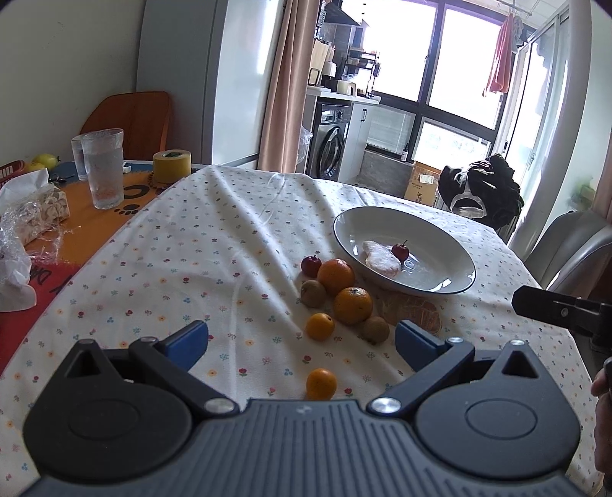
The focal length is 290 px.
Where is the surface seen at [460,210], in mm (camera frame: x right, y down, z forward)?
(747, -213, 1186)

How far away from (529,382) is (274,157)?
4.460ft

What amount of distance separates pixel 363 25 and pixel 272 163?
6.258 feet

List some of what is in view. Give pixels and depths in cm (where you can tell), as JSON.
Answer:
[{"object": "peeled citrus segment", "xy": [381, 258], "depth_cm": 33.5}, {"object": "wrapped peeled segment", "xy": [414, 312], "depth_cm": 28.3}, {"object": "small red apple", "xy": [311, 265], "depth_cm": 32.7}, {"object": "white plate", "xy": [386, 226], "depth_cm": 43.2}, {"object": "yellow tape roll", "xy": [172, 166], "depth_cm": 48.8}, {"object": "grey chair", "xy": [574, 244]}]

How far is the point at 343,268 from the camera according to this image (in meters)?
0.295

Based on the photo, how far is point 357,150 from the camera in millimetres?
2504

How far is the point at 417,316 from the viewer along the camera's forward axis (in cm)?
28.1

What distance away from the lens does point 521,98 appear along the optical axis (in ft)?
4.670

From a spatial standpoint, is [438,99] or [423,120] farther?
[423,120]

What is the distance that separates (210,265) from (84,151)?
29.2cm

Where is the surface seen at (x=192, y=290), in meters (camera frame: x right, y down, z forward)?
(-0.114, 0.037, 0.278)

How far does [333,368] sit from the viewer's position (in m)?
0.231

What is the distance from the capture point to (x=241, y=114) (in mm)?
1033

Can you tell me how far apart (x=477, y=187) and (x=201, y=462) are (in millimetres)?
1392

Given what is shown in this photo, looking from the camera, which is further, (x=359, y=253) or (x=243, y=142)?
(x=243, y=142)

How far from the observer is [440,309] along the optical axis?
0.317 meters

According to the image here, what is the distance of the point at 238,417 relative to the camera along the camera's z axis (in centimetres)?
5.5

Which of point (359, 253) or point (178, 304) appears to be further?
point (359, 253)
